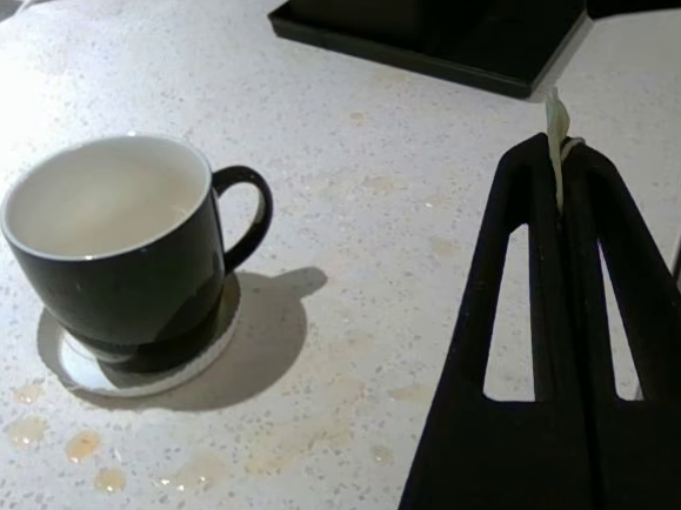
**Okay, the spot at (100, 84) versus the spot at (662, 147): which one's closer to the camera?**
the spot at (662, 147)

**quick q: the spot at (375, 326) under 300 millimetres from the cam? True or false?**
false

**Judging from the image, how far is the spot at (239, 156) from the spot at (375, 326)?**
about 182 millimetres

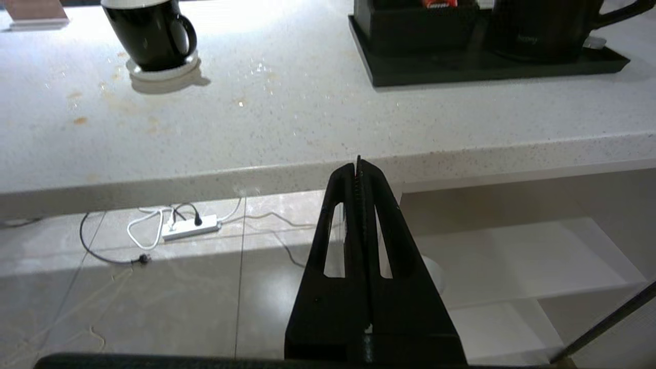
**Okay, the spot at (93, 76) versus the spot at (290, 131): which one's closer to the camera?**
the spot at (290, 131)

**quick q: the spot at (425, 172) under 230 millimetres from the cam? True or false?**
false

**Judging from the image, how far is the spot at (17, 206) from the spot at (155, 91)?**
about 206 millimetres

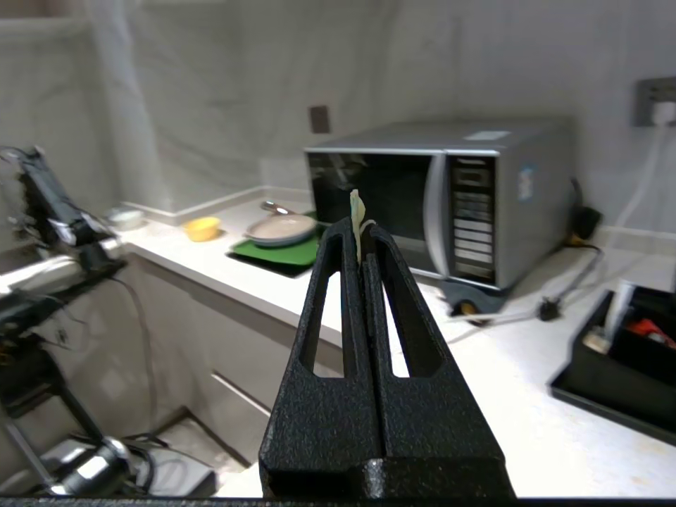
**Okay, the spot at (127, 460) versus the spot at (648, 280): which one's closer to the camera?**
the spot at (648, 280)

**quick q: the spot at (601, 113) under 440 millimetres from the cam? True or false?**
false

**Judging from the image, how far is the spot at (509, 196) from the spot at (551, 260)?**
about 269 millimetres

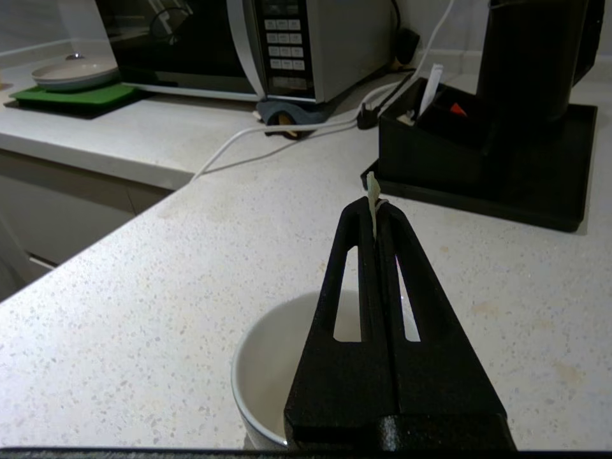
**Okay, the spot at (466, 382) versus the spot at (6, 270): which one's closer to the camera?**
the spot at (466, 382)

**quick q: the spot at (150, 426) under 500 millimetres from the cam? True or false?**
true

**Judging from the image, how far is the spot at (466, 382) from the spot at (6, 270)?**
about 1638 millimetres

